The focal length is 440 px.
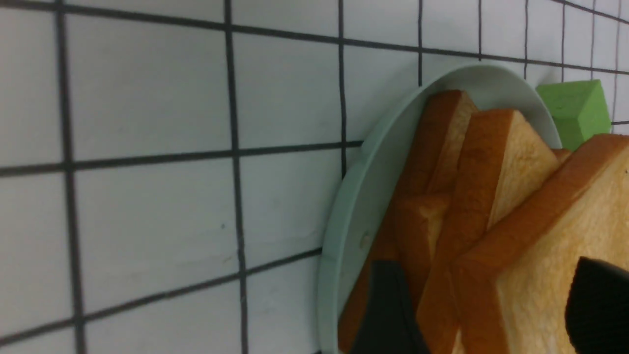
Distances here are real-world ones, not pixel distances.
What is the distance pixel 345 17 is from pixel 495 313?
0.418ft

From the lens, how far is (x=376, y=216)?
19.4cm

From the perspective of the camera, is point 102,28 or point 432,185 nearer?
point 102,28

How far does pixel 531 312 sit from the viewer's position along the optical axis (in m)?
0.15

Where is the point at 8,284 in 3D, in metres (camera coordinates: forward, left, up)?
(0.115, 0.079, -0.026)

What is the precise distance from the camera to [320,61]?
0.586 ft

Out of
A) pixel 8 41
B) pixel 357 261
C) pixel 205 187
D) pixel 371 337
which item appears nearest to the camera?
pixel 371 337

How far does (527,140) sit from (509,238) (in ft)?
0.14

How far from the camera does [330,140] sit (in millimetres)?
183

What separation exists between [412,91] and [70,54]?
14.6 cm

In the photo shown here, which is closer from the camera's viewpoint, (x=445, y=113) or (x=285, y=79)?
(x=285, y=79)

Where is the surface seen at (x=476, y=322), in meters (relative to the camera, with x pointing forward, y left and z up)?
(0.143, -0.051, -0.045)

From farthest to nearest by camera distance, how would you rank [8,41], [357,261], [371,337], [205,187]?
1. [357,261]
2. [205,187]
3. [8,41]
4. [371,337]

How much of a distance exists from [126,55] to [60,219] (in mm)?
51

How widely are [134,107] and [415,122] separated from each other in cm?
12.5

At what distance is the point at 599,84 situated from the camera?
0.841ft

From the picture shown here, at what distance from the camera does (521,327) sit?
5.60 inches

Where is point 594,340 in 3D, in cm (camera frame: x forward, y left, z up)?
(10.5, -6.6, -3.7)

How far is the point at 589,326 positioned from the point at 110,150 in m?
0.14

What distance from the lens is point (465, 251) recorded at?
0.494 feet

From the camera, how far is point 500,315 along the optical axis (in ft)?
0.45

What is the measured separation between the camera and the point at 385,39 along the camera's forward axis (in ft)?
0.66
